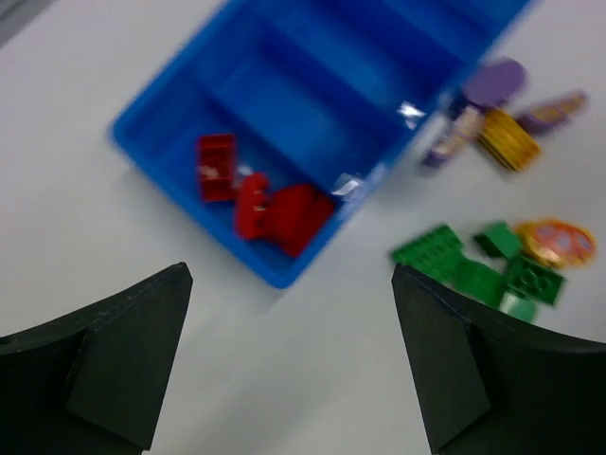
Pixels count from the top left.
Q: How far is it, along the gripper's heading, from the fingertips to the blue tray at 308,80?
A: Estimated 28.5 centimetres.
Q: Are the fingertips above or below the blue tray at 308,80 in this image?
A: In the image, the fingertips are below the blue tray at 308,80.
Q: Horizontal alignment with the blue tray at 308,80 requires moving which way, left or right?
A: Right.
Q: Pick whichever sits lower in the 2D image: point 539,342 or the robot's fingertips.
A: Point 539,342 is lower in the 2D image.
